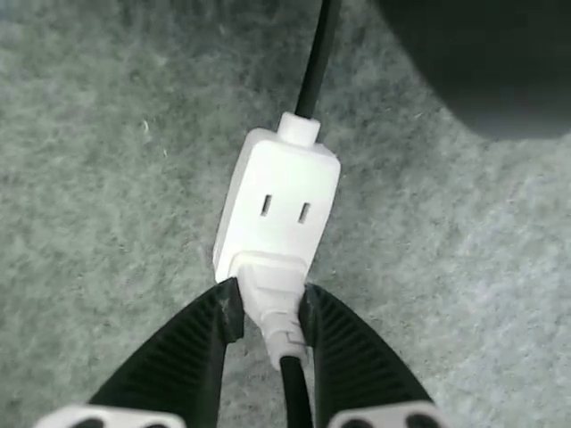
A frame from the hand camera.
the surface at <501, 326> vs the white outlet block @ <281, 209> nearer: the white outlet block @ <281, 209>
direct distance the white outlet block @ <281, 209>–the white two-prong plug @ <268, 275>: 0.8 in
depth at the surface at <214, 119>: 4.8 in
